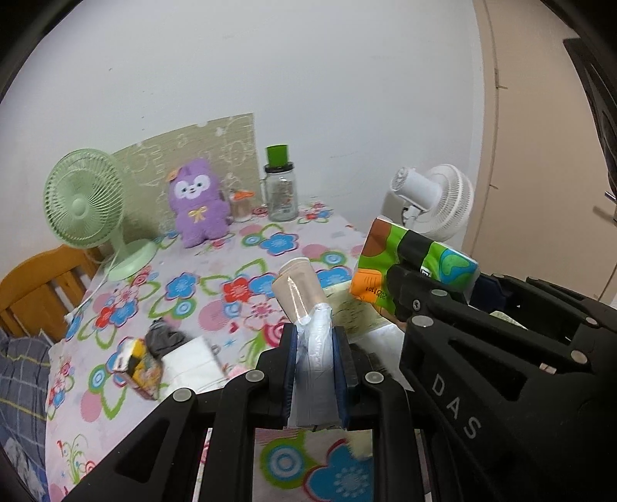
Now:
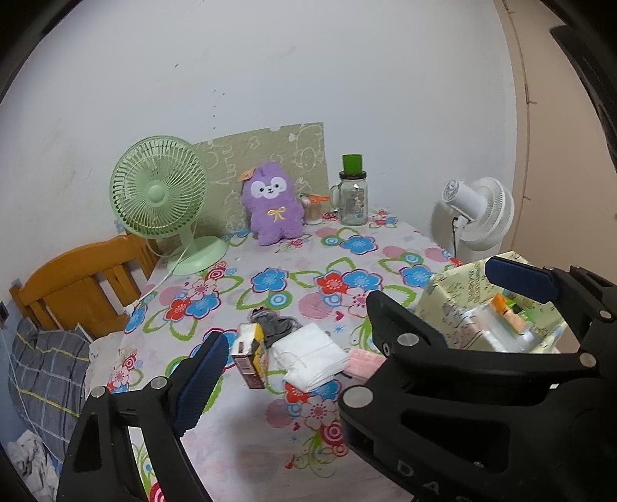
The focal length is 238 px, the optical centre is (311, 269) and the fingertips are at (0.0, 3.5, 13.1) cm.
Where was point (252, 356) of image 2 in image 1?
[131, 371]
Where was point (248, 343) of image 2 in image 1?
[126, 359]
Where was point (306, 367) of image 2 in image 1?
[181, 384]
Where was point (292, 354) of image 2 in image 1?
[173, 370]
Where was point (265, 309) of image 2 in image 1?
[162, 320]
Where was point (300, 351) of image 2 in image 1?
[181, 367]
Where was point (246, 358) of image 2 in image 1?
[125, 373]
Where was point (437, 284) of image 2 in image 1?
[325, 300]
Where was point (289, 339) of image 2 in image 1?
[174, 354]
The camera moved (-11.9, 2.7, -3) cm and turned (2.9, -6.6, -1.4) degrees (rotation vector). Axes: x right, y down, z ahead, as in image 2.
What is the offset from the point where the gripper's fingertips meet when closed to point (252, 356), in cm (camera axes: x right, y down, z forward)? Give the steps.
In image 1: (131, 371)
Lens distortion: too large to triangulate
Estimated depth ≈ 23.9 cm
Right of the camera ≈ -6.4 cm
Down from the camera ≈ 9.4 cm
Offset = (right, down, depth) - fingertips = (-6.4, 9.4, 23.9) - (0.0, 3.5, 13.1) = (-6.4, 5.9, 10.8) cm
Is that point where the fingertips would close? no
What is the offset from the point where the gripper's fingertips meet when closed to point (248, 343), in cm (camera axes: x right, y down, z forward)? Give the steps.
In image 1: (126, 359)
Lens distortion: too large to triangulate
Estimated depth ≈ 24.0 cm
Right of the camera ≈ -6.7 cm
Down from the camera ≈ 7.9 cm
Offset = (right, down, depth) - fingertips = (-6.7, 7.9, 24.0) - (0.0, 3.5, 13.1) = (-6.7, 4.4, 10.9) cm
Is that point where the fingertips would close? no
